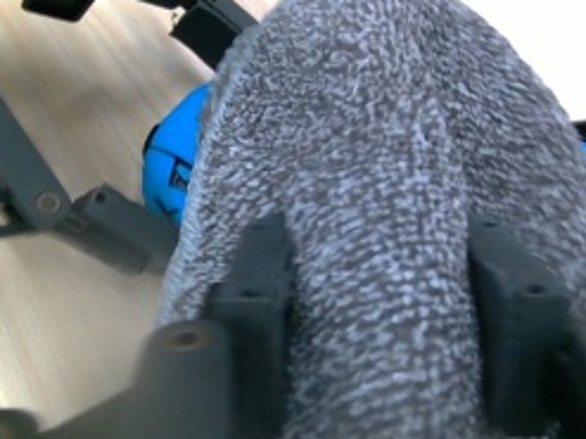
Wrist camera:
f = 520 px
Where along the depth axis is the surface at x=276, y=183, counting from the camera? About 0.096 m.
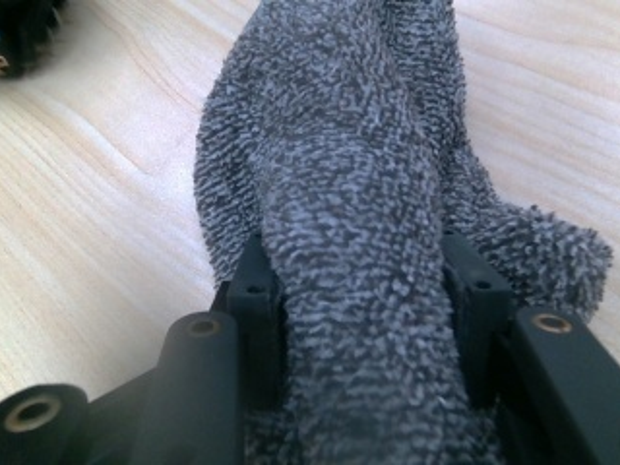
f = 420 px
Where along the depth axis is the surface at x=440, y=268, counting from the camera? About 0.079 m.
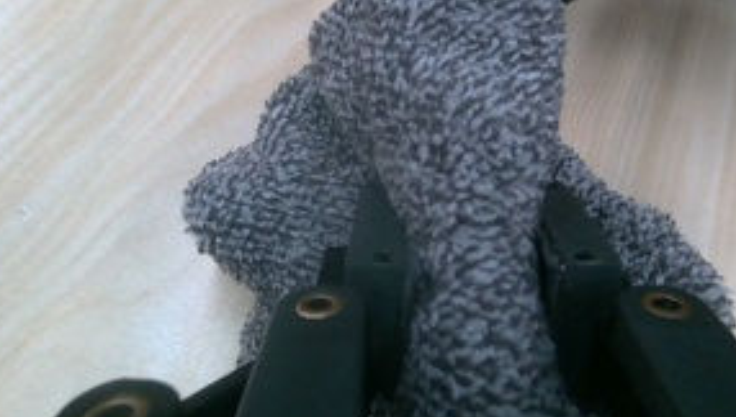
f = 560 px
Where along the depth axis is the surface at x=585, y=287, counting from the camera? About 0.068 m.
